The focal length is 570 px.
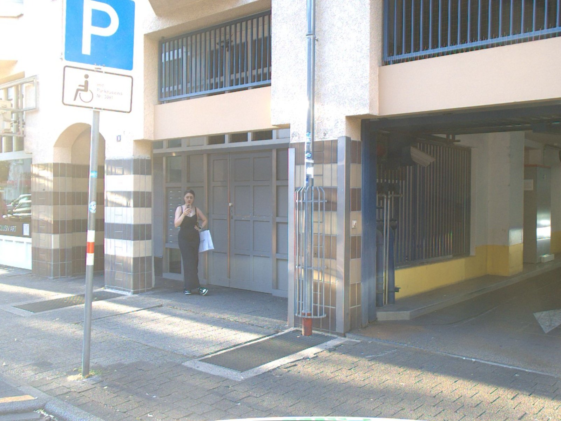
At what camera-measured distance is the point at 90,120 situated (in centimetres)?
960

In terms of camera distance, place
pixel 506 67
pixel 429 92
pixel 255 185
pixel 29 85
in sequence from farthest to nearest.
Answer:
1. pixel 29 85
2. pixel 255 185
3. pixel 429 92
4. pixel 506 67

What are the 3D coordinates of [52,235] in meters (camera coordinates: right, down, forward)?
(-4.14, 0.43, 10.43)

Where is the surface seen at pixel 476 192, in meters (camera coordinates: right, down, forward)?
(3.33, -0.29, 9.53)

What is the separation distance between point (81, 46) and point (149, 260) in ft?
15.8

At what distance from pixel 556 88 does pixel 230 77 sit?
220 inches

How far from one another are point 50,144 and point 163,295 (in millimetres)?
3873

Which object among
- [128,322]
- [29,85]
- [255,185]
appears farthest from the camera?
[29,85]

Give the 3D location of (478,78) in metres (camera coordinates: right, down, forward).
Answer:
(1.88, -1.20, 5.33)

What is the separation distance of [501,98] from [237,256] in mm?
5303

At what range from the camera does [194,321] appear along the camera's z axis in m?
6.97

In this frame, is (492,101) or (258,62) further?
(258,62)

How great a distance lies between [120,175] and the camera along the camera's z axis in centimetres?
900

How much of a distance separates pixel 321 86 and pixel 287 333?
2.70m

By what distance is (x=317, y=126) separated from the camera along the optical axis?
640 cm

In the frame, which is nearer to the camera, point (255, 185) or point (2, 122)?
point (255, 185)

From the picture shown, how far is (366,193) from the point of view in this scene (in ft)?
20.9

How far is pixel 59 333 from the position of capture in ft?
21.5

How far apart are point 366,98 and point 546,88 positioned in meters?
1.77

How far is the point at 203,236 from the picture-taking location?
898 cm

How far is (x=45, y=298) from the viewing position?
872 cm

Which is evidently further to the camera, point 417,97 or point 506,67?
point 417,97

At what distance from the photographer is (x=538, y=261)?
11335 mm
